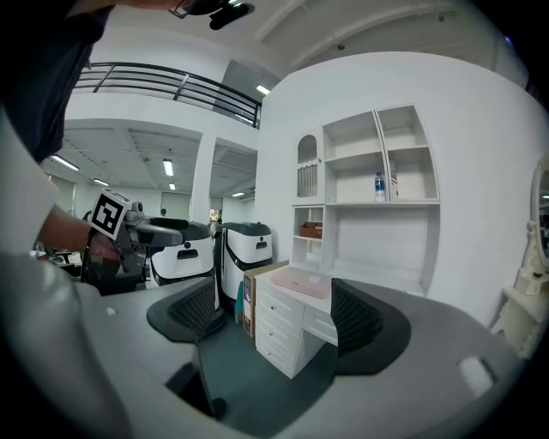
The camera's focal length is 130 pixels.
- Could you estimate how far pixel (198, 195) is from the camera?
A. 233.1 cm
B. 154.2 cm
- B
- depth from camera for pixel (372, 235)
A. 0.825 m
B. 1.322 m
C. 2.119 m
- A
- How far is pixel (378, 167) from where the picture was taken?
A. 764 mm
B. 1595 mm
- A
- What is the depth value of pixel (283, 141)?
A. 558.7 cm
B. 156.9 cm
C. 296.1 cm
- B
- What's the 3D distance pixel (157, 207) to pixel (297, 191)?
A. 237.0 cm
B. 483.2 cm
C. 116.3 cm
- B
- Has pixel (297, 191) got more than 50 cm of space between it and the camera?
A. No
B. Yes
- B
